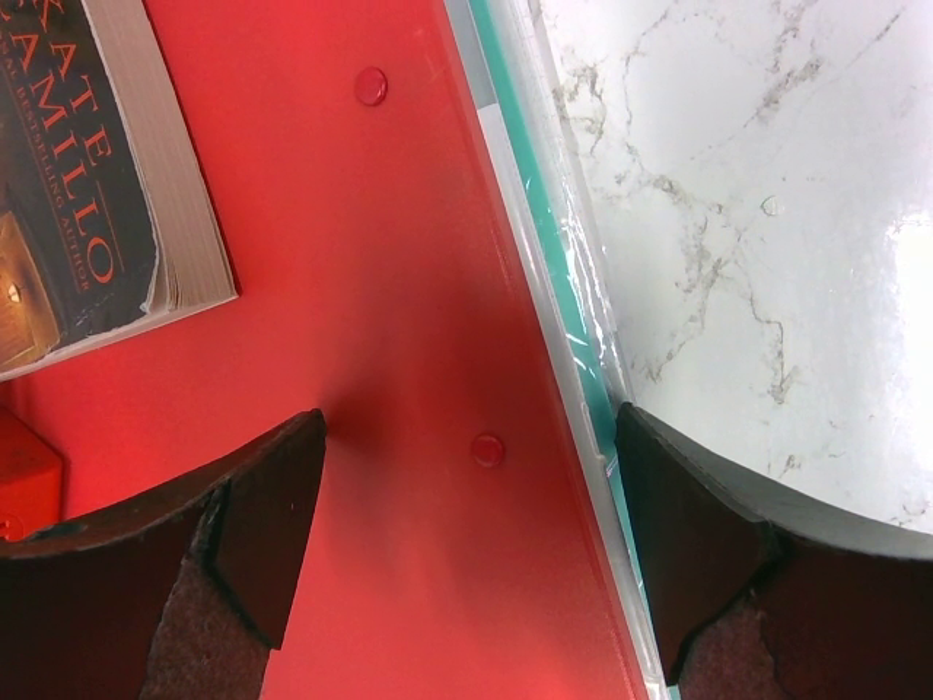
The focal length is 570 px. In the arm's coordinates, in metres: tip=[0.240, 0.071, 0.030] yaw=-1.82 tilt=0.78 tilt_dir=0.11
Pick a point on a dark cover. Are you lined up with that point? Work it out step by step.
Dark cover: at (73, 204)
Spot straight below the gripper: (471, 421)
Offset right in the image ≈ -0.106 m
Offset up in the image ≈ 0.058 m
Image right, in the arm's axes = (cos(yaw), sin(yaw)) = (cos(-1.82), sin(-1.82)) = (-0.247, -0.969)
Image up, in the arm's axes = (-sin(yaw), cos(yaw)) = (0.969, -0.247)
Move = offset right × image right + offset up × image up = -0.106 × (-0.247, -0.969) + 0.058 × (0.969, -0.247) = (0.082, 0.088) m
Goal = tip + move = (0.240, 0.071) + (0.082, 0.088) = (0.322, 0.159) m
Distance to move = √(0.082² + 0.088²) = 0.120 m
Lined up (within 0.02 m)? 0.120 ≥ 0.02, so no
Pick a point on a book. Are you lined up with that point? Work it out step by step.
Book: at (111, 244)
Spot straight below the gripper: (471, 421)
Offset right in the image ≈ -0.092 m
Offset up in the image ≈ 0.047 m
Image right, in the arm's axes = (cos(yaw), sin(yaw)) = (cos(-1.82), sin(-1.82)) = (-0.247, -0.969)
Image up, in the arm's axes = (-sin(yaw), cos(yaw)) = (0.969, -0.247)
Move = offset right × image right + offset up × image up = -0.092 × (-0.247, -0.969) + 0.047 × (0.969, -0.247) = (0.068, 0.078) m
Goal = tip + move = (0.240, 0.071) + (0.068, 0.078) = (0.308, 0.149) m
Distance to move = √(0.068² + 0.078²) = 0.103 m
Lined up (within 0.02 m)? 0.103 ≥ 0.02, so no
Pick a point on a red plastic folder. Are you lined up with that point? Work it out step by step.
Red plastic folder: at (455, 575)
Spot straight below the gripper: (471, 421)
Offset right in the image ≈ -0.006 m
Offset up in the image ≈ -0.047 m
Image right, in the arm's axes = (cos(yaw), sin(yaw)) = (cos(-1.82), sin(-1.82)) = (-0.247, -0.969)
Image up, in the arm's axes = (-sin(yaw), cos(yaw)) = (0.969, -0.247)
Move = offset right × image right + offset up × image up = -0.006 × (-0.247, -0.969) + (-0.047) × (0.969, -0.247) = (-0.044, 0.017) m
Goal = tip + move = (0.240, 0.071) + (-0.044, 0.017) = (0.196, 0.088) m
Distance to move = √((-0.044)² + 0.017²) = 0.047 m
Lined up (within 0.02 m)? 0.047 ≥ 0.02, so no
